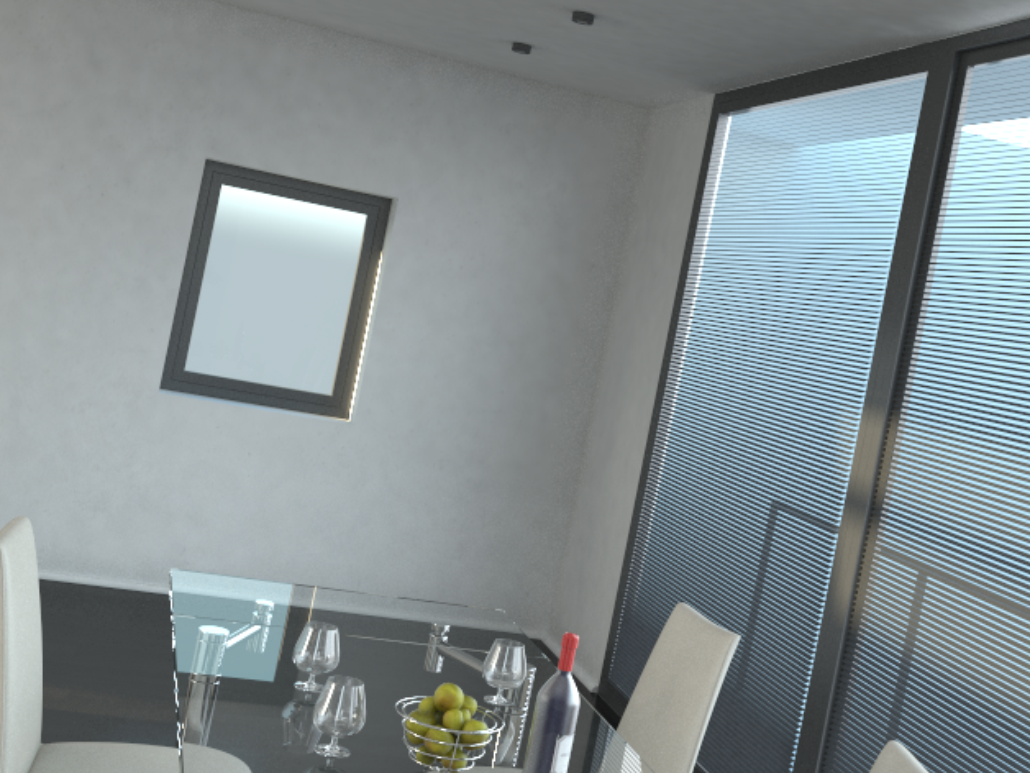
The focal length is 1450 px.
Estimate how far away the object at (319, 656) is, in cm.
307.5
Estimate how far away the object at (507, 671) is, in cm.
325.4
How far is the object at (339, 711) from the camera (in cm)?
269.6
